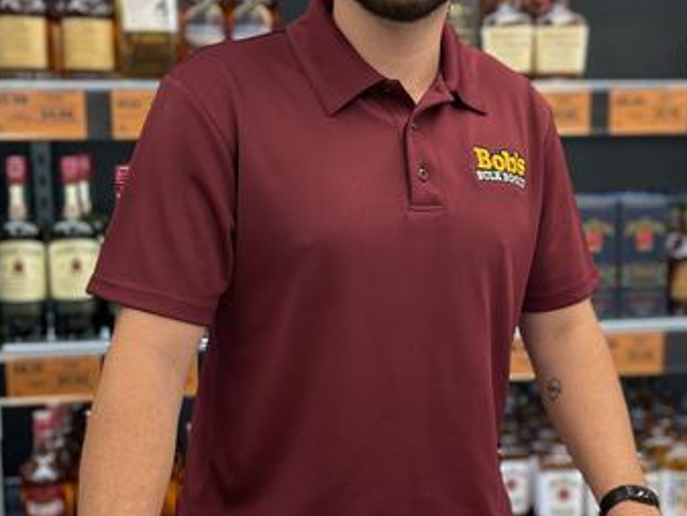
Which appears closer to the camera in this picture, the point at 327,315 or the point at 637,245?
the point at 327,315

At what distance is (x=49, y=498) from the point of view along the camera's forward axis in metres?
2.34

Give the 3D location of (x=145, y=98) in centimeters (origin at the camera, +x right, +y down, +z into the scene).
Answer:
(-39, -32, 213)

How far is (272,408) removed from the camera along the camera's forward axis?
1.33 meters

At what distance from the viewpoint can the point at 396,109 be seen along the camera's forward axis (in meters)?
1.36

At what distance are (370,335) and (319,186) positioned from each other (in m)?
0.19

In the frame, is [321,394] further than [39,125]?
No

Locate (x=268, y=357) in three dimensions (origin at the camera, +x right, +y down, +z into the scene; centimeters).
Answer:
(-9, 12, 132)

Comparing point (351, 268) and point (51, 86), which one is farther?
point (51, 86)

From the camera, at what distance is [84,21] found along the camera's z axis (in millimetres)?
2244

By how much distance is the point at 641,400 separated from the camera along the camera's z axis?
2.76 meters

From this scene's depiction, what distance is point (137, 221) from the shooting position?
1.21 meters

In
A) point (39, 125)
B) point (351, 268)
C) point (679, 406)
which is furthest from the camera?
point (679, 406)

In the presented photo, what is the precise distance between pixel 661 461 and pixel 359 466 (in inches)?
53.0

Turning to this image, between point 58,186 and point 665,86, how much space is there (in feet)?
5.04

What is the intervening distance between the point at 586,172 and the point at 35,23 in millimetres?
1487

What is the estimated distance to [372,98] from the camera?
1.35 m

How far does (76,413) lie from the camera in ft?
8.69

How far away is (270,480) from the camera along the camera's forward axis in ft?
4.46

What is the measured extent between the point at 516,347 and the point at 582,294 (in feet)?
2.60

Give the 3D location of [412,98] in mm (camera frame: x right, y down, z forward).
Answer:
(91, -207, 1368)

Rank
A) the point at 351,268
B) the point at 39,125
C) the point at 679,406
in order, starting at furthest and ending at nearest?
the point at 679,406, the point at 39,125, the point at 351,268

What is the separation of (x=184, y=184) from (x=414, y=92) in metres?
0.35
